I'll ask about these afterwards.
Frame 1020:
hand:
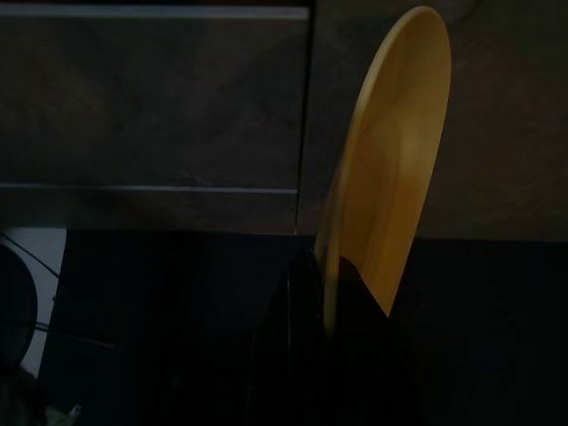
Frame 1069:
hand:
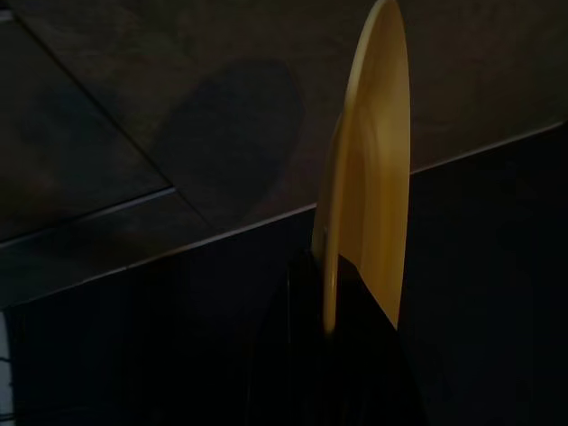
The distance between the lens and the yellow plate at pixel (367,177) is 198 millimeters.
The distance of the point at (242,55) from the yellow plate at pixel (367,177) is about 142 millimeters.
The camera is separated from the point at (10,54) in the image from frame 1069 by 209 millimeters.
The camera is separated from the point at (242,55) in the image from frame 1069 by 267 millimeters.
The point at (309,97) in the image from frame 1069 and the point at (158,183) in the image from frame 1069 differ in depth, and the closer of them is the point at (309,97) in the image from frame 1069.
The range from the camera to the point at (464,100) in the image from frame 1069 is 468 millimeters.
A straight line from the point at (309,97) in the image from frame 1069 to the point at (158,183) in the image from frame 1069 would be 194 millimeters long.
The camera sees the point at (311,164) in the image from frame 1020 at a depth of 335 millimeters.
